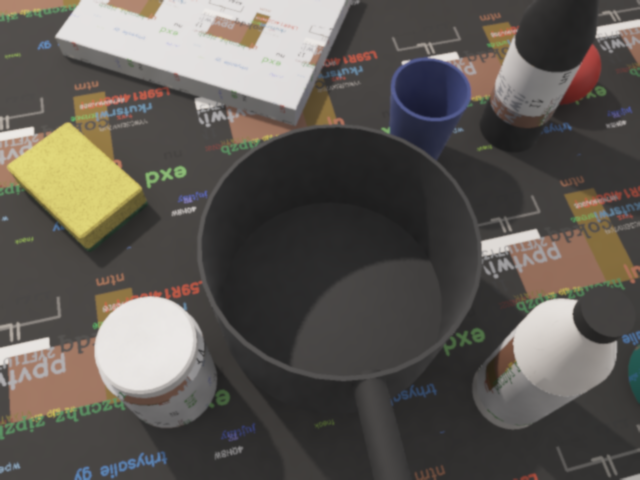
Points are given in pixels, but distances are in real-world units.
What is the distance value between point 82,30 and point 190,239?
0.253 metres

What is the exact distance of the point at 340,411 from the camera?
507 mm

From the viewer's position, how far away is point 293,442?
503mm

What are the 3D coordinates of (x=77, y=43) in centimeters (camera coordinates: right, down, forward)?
(-24.0, -19.5, 64.2)

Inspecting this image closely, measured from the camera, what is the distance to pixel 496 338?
1.794 ft

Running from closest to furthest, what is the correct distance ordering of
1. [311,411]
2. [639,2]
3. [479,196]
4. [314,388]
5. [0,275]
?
[314,388], [311,411], [0,275], [479,196], [639,2]

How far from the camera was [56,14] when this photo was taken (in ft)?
2.276

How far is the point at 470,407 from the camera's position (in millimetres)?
520

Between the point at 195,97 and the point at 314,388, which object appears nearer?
the point at 314,388

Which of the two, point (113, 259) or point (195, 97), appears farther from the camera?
point (195, 97)

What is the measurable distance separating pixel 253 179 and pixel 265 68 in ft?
0.560

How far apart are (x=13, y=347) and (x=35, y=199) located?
13.7 centimetres

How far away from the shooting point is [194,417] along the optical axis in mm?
498

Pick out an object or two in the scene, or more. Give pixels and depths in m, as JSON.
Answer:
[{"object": "sponge", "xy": [78, 186], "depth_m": 0.565}, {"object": "jar", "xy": [156, 362], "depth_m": 0.419}]

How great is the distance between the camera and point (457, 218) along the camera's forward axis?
492 mm

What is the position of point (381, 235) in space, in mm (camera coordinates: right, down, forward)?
(55, -4, 583)

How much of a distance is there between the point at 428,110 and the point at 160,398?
0.353 metres

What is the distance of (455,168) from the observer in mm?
622
